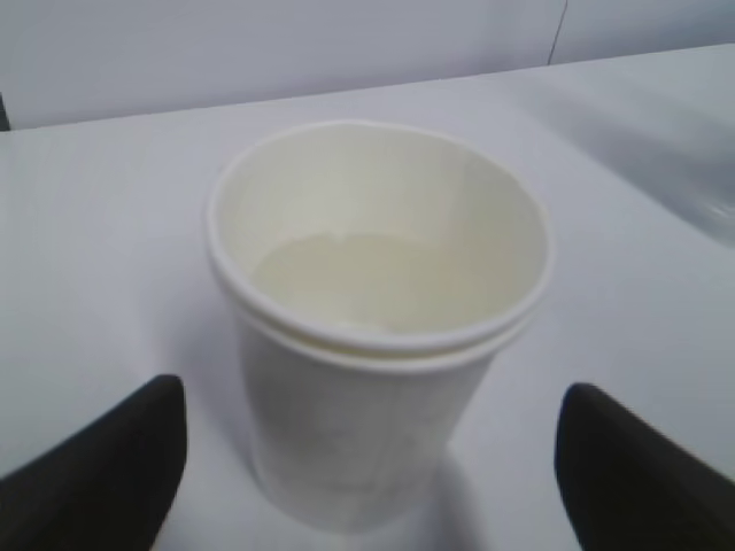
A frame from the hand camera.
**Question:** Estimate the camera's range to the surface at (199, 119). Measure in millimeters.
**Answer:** 320 millimeters

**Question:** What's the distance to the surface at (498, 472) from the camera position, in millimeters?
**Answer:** 165 millimeters

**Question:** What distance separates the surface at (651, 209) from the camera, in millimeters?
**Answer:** 295 millimeters

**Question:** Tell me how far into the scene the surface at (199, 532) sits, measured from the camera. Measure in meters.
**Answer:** 0.144 meters

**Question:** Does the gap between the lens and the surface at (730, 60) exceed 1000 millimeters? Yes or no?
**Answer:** no

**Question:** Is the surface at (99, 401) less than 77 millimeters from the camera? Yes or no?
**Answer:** no

